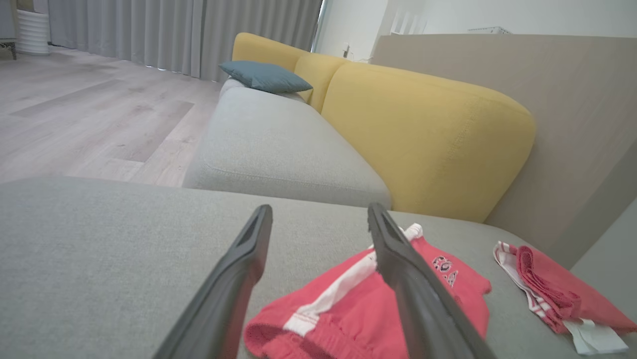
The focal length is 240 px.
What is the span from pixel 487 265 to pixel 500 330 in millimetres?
148

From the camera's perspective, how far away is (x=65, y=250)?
23.4 centimetres

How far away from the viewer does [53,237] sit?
0.795 feet

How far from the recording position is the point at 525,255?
15.38 inches

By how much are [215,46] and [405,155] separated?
3331 millimetres

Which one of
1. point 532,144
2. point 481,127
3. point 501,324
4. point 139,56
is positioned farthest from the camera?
point 139,56

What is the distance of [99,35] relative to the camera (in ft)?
8.875

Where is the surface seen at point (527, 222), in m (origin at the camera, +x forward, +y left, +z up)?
(0.701, -0.619, -0.095)

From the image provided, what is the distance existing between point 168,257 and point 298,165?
42.3cm

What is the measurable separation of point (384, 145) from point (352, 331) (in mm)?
769

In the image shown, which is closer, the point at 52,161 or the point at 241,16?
the point at 52,161

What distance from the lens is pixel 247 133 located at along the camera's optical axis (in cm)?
71.5

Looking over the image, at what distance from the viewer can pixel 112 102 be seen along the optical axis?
1600mm

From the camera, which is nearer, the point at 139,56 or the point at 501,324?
the point at 501,324

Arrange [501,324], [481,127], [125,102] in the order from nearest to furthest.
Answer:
[501,324], [481,127], [125,102]

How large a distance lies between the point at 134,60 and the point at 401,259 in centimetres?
402.6

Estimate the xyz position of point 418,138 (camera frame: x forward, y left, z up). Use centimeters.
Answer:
(71.5, -29.6, 15.3)

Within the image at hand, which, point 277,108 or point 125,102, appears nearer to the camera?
point 277,108

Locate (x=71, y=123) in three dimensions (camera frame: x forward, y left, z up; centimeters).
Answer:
(119.6, 127.4, 34.3)

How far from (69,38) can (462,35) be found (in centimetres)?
402.8

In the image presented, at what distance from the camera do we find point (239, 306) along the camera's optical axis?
0.069 metres

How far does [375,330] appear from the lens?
183 millimetres

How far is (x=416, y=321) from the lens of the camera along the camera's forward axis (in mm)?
62
